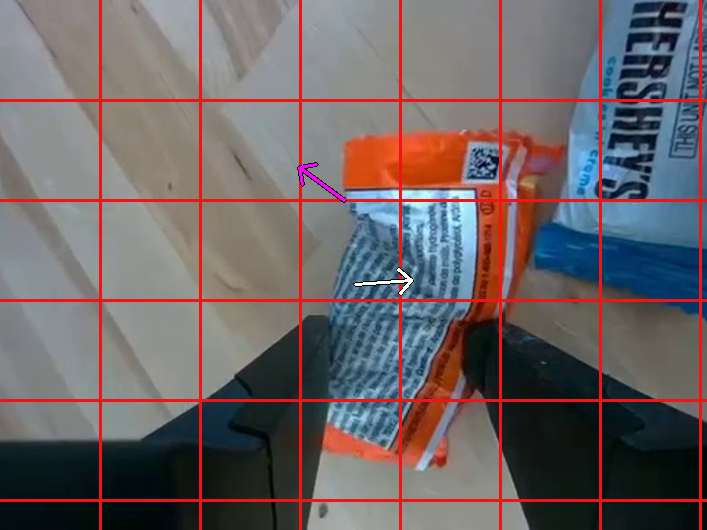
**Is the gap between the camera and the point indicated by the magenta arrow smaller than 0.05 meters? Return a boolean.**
false

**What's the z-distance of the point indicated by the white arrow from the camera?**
about 0.091 meters

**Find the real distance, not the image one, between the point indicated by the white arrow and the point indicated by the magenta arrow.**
about 0.038 meters

